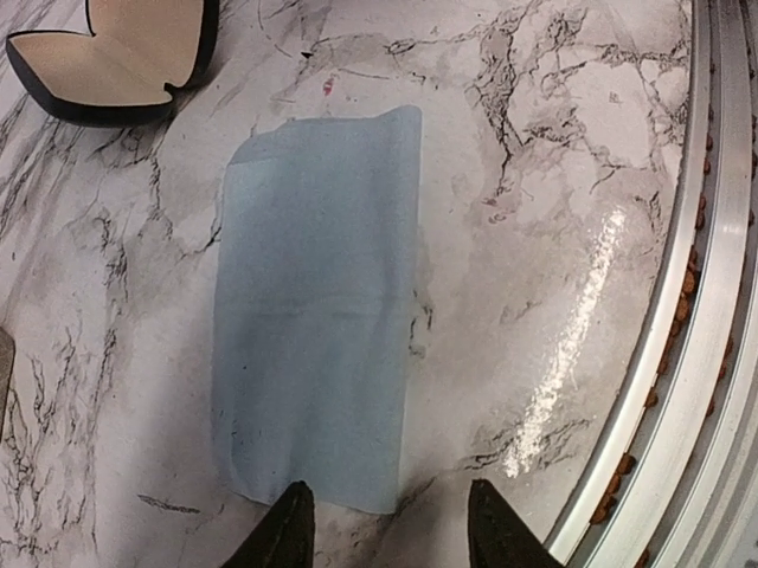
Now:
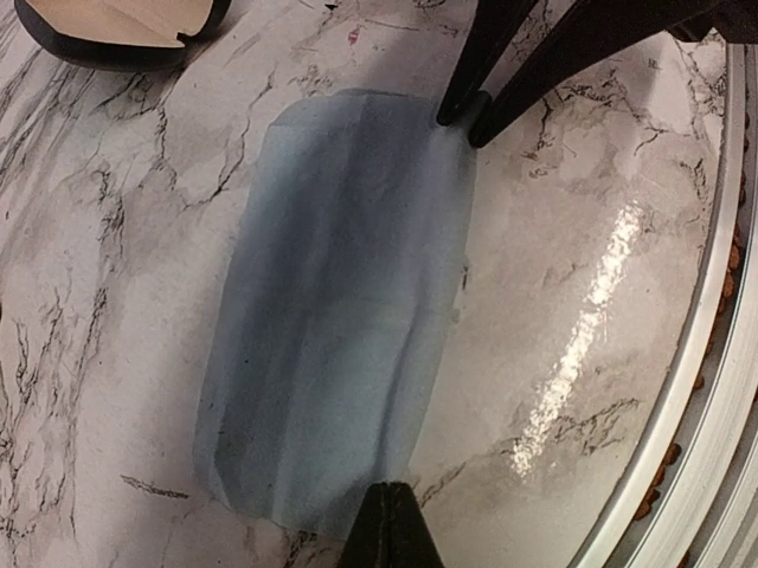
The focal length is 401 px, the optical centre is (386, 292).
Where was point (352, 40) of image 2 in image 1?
[327, 91]
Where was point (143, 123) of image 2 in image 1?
[138, 173]
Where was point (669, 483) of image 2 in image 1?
[624, 491]
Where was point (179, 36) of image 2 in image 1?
[166, 86]
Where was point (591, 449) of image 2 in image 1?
[546, 464]
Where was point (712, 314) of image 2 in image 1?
[664, 337]
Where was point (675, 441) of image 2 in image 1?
[629, 453]
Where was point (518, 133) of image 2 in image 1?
[479, 180]
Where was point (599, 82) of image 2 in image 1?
[559, 122]
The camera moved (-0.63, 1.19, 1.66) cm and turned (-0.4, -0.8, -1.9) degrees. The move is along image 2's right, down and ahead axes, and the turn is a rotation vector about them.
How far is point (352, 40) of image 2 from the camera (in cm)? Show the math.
Match in image 1: (327, 91)
Lens distortion: too large to triangulate
Depth ≈ 13.1 cm
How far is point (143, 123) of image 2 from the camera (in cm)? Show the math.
Match in image 1: (138, 173)
Lens distortion: too large to triangulate
Depth ≈ 13.5 cm
